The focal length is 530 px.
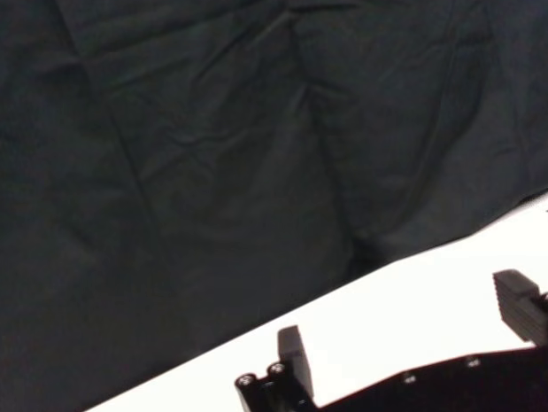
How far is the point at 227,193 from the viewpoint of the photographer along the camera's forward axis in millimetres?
443

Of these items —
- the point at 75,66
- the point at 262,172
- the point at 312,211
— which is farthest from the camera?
the point at 312,211

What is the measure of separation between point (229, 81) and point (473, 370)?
33.6cm

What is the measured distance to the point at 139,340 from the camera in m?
0.445

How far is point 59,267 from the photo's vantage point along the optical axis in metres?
0.405

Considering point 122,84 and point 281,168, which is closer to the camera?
point 122,84

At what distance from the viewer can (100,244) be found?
0.411 metres

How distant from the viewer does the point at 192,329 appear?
46.1 cm

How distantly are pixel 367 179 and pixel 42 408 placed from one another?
13.32 inches

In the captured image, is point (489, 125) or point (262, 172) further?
point (489, 125)

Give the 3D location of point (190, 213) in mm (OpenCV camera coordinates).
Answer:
(-68, 7, 433)

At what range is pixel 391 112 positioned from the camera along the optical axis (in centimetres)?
48.0

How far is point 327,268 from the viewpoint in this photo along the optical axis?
0.507 meters

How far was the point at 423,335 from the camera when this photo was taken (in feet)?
1.266

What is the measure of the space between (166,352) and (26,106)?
22.6 centimetres

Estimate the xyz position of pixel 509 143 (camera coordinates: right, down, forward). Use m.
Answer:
(0.225, -0.060, 0.512)

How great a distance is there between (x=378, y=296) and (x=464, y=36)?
243 mm

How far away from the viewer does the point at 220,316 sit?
1.538ft

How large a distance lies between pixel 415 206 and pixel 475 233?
6.8 cm

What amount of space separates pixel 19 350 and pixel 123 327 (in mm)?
77

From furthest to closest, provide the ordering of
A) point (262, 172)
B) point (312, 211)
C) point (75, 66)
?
point (312, 211) > point (262, 172) > point (75, 66)

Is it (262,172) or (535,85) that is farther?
(535,85)

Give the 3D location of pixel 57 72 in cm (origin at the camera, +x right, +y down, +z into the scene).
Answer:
(-14.9, -9.2, 37.2)
